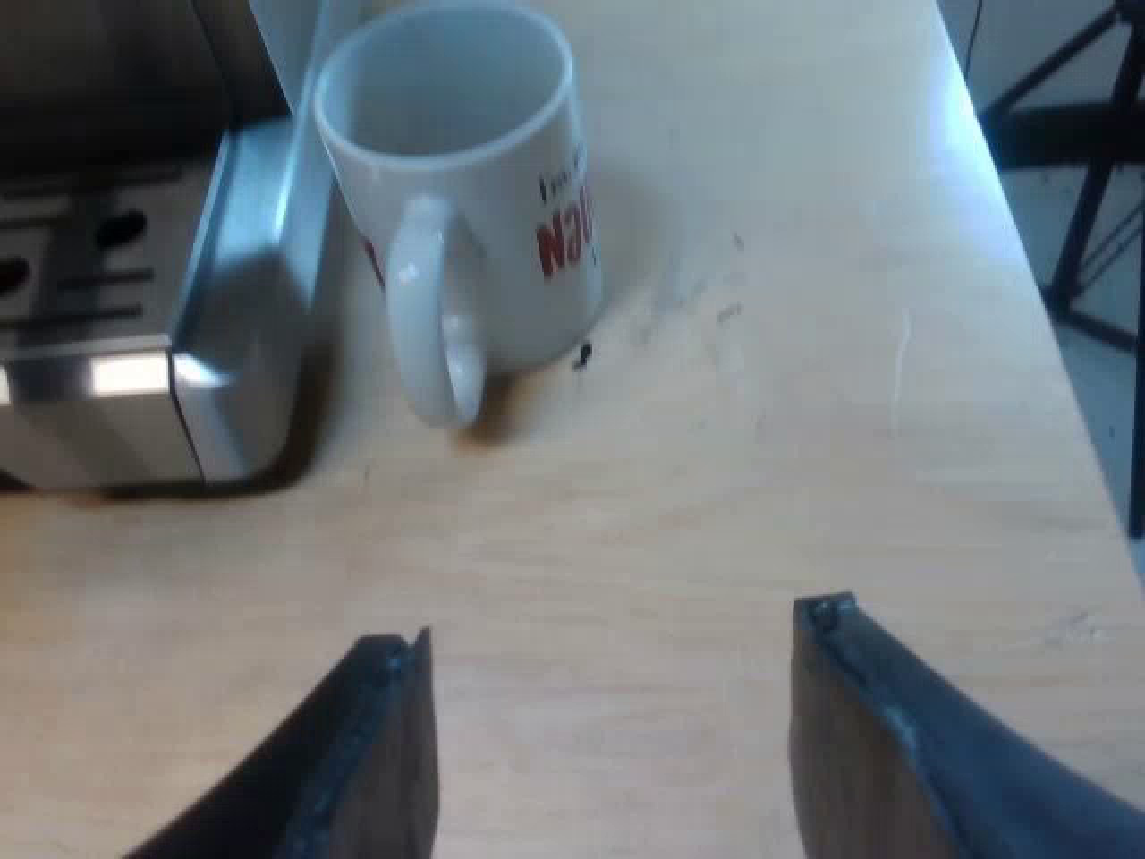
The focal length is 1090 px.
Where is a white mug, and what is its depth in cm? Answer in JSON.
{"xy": [469, 170], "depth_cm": 32.0}
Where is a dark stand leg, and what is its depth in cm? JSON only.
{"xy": [1101, 161], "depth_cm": 116.5}
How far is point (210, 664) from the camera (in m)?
0.340
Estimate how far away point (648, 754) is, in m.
0.309
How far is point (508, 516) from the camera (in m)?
0.360
